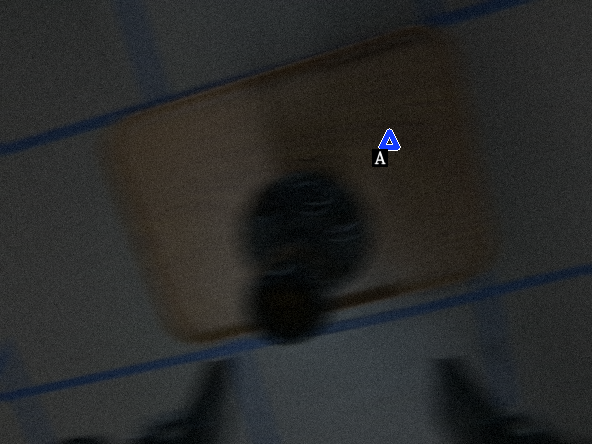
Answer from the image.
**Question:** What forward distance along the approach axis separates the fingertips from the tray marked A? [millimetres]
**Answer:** 221

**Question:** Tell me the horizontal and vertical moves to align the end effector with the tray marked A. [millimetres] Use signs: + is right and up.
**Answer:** +66, +108

